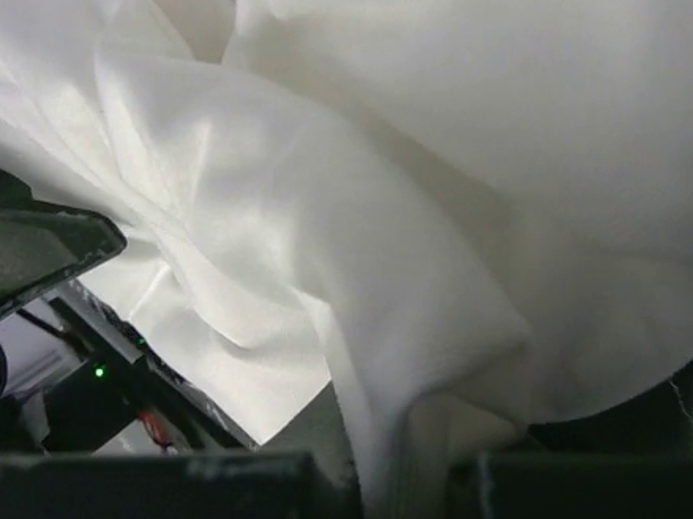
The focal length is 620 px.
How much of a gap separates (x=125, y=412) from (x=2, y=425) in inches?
3.26

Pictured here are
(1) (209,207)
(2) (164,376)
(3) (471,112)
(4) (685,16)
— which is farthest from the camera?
(2) (164,376)

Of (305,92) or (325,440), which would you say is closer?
(325,440)

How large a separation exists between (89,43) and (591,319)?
0.113m

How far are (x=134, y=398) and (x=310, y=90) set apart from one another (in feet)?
1.479

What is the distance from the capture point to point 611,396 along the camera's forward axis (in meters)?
0.105

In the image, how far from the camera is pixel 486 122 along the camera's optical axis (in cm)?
9.3

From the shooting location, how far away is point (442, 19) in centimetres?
8.8

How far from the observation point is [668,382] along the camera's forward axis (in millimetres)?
103

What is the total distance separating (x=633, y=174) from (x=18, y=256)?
0.166 metres

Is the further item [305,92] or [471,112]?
[305,92]

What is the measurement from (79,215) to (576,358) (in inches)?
5.56

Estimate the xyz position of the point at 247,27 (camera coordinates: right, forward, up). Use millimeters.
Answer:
(-18, 117, 43)

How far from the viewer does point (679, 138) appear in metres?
0.073

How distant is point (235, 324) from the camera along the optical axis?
0.529 feet

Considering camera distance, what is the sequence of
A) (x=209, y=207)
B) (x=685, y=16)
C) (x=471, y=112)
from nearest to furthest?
(x=685, y=16)
(x=471, y=112)
(x=209, y=207)

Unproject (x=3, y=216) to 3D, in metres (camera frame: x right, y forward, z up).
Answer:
(-0.092, 0.176, 0.011)

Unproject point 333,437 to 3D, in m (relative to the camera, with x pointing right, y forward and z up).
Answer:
(-0.002, 0.083, -0.024)

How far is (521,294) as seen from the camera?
101mm

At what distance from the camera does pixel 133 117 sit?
0.402ft

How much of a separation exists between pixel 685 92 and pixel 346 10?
5.3cm

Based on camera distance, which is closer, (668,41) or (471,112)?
(668,41)

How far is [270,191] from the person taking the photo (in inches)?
4.13
